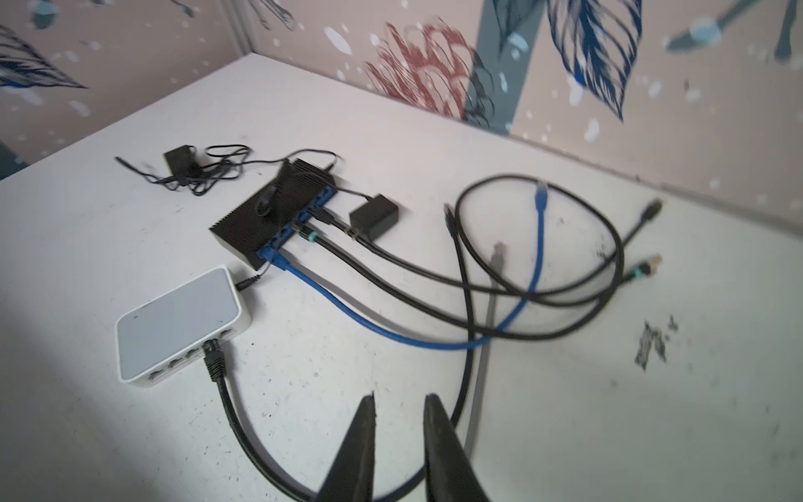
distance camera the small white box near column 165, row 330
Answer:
25.8 cm
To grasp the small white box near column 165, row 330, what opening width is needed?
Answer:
7.0 cm
